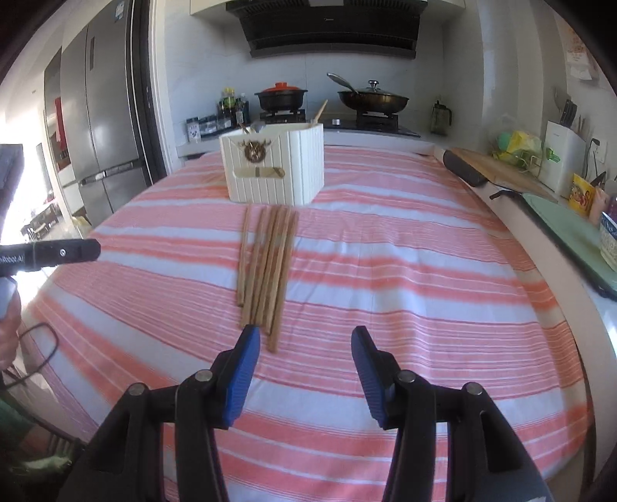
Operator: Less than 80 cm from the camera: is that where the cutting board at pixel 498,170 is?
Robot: yes
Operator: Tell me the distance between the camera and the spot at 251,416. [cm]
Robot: 13.6 cm
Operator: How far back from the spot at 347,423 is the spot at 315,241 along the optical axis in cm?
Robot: 16.7 cm
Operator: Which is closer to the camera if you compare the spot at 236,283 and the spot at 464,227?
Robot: the spot at 236,283
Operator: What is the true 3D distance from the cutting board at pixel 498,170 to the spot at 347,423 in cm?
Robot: 58.6 cm
